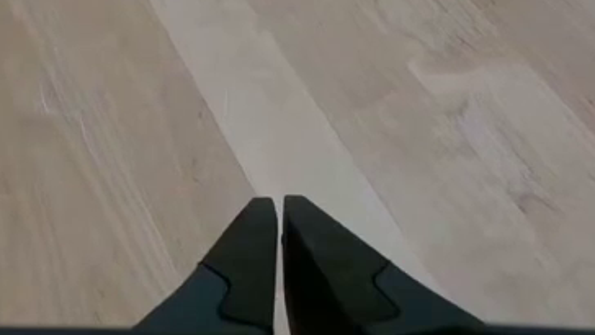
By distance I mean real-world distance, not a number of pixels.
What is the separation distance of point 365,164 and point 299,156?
30 millimetres

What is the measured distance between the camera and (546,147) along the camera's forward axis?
0.244 m

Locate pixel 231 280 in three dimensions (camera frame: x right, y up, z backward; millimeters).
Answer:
(-9, -15, -70)

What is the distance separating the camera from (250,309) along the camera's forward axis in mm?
63

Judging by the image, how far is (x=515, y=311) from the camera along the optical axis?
0.223 m

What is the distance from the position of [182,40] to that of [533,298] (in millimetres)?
199

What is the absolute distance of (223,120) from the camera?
10.11 inches

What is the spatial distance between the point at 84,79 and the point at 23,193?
0.067 metres

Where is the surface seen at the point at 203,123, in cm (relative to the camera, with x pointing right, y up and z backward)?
(-4.7, 2.2, -25.6)

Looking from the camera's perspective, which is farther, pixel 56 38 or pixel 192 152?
pixel 56 38

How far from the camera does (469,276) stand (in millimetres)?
228

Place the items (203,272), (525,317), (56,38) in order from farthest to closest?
(56,38), (525,317), (203,272)

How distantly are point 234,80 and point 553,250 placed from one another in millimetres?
157

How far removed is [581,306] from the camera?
8.76 inches

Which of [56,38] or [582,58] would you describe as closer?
[582,58]

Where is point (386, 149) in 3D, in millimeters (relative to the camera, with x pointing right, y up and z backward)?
(39, 9, -247)

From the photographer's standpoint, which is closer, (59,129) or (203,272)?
(203,272)

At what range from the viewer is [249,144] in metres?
0.252

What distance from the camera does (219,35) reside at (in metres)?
0.273

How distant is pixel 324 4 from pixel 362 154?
8.6 cm

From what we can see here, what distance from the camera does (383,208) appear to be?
23.9cm

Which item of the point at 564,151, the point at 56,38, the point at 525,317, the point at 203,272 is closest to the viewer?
the point at 203,272

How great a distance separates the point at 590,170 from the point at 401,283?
0.201 meters
